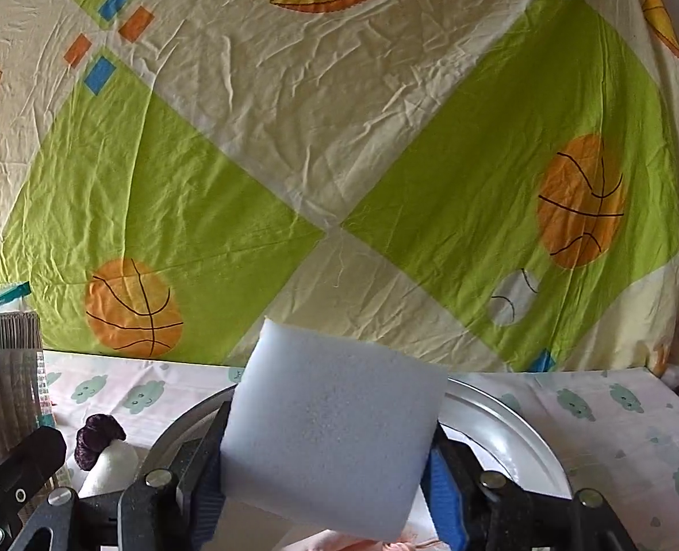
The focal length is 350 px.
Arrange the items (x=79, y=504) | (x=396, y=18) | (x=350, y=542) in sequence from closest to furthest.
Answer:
(x=79, y=504) → (x=350, y=542) → (x=396, y=18)

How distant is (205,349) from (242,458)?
14.21 inches

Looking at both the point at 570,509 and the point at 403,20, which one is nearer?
the point at 570,509

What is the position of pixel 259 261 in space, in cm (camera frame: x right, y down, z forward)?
(-8.3, -1.5, 36.3)

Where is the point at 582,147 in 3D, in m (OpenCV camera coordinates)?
(0.279, -0.157, 0.319)

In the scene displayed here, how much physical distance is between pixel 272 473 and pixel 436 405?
0.049 meters

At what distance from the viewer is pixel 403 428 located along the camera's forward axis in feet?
0.292

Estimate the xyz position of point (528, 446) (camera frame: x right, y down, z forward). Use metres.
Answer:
(0.135, 0.115, 0.202)

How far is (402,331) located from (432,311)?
4.2 cm

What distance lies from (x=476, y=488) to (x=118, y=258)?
0.410m

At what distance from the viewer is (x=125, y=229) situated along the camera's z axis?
0.340 meters

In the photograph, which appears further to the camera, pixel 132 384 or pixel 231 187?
pixel 132 384

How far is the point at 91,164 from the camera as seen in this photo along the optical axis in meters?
0.318

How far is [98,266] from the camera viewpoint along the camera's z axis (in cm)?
35.5

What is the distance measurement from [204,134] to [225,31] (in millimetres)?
116

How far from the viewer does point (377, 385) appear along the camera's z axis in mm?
94

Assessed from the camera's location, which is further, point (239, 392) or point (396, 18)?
point (396, 18)

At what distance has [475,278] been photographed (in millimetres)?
378

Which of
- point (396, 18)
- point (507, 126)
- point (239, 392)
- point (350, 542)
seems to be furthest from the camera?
point (507, 126)

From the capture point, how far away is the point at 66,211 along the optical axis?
332 millimetres

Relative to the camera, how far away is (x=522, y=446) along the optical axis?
8.18 inches

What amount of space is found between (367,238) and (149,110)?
272 millimetres

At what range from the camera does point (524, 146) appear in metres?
0.333
